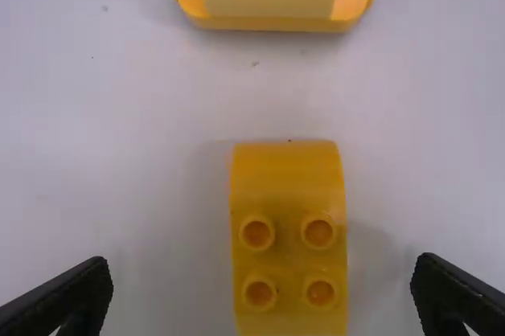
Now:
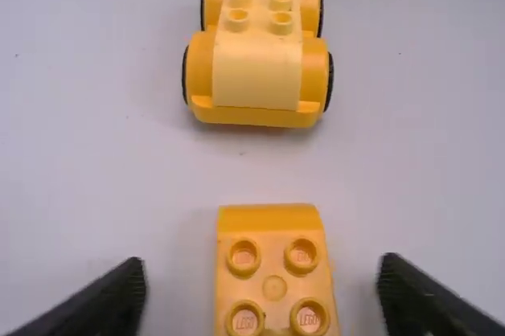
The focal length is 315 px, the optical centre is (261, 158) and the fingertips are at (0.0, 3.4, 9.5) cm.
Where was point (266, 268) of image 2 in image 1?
[280, 238]
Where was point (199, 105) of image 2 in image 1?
[190, 13]
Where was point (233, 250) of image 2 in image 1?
[247, 219]
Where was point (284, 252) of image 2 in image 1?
[298, 224]
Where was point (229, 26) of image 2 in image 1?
out of view
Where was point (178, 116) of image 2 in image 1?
[166, 5]
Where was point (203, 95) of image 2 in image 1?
out of view
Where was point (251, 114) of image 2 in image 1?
[263, 23]
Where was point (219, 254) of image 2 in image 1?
[232, 224]
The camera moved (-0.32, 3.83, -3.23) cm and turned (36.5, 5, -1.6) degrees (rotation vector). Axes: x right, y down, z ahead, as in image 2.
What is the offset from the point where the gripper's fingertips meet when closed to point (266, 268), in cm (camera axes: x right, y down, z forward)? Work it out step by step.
In image 1: (280, 238)
Lens distortion: small
With the camera's turn undone = (280, 238) rotated by (-36.5, -5, 1.6) degrees = (247, 544)
Parallax in y = 544 − 268 = 276 px
Pixels from centre = 544 − 158 = 386 px
Depth = (focal length × move down − pixels from centre × move ahead) / parallax = (315 × 3.83 − 386 × (-3.23)) / 276 = (1206.45 − (-1246.78)) / 276 = 2453.23 / 276 = 8.9 cm
Right of the camera = (x − centre x) × depth / focal length = (266 − 261) × 8.9 / 315 = 0.1 cm
Down from the camera = (y − centre y) × depth / focal length = (268 − 158) × 8.9 / 315 = 3.1 cm
From the fingertips = (right, down, depth) − fingertips = (0.1, 3.1, 8.9) − (0.0, 3.4, 9.5) = (0.1, -0.3, -0.6) cm
Between the fingers? yes
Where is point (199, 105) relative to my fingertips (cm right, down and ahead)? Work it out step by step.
In image 1: (190, 13)
Lens distortion: small
With the camera's turn undone = (190, 13) rotated by (-36.5, -5, 1.6) degrees = (167, 221)
Parallax in y = 221 − 105 = 116 px
Pixels from centre = 221 − 158 = 63 px
Depth = (focal length × move down − pixels from centre × move ahead) / parallax = (315 × 3.83 − 63 × (-3.23)) / 116 = (1206.45 − (-203.49)) / 116 = 1409.94 / 116 = 12.2 cm
Right of the camera = (x − centre x) × depth / focal length = (199 − 261) × 12.2 / 315 = -2.4 cm
Down from the camera = (y − centre y) × depth / focal length = (105 − 158) × 12.2 / 315 = -2.1 cm
From the fingertips = (right, down, depth) − fingertips = (-2.4, -2.1, 12.2) − (0.0, 3.4, 9.5) = (-2.4, -5.5, 2.7) cm
Between the fingers? no
